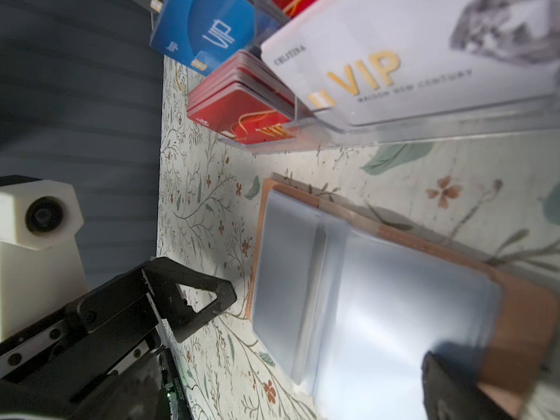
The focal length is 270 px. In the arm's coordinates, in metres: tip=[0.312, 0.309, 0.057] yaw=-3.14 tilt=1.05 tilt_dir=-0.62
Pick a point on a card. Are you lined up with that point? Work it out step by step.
Card: pixel (384, 53)
Spot straight below the gripper: (360, 343)
Offset right in the picture ≈ 0.035 m
Offset up in the picture ≈ 0.092 m
Picture right, in the arm's axes = (cos(yaw), sin(yaw)) = (cos(-3.14), sin(-3.14)) = (-1.000, -0.002)
Picture up, in the arm's axes = (-sin(yaw), cos(yaw)) = (0.002, -1.000)
Move = offset right · picture right + offset up · picture up = 0.035 · (-1.000, -0.002) + 0.092 · (0.002, -1.000) = (-0.035, -0.092) m
Goal = tip + move = (0.312, 0.309) + (-0.035, -0.092) = (0.277, 0.217) m
Length of the move = √((-0.035)² + (-0.092)²) = 0.098 m
Lined up (within 0.02 m)? 0.098 ≥ 0.02, so no
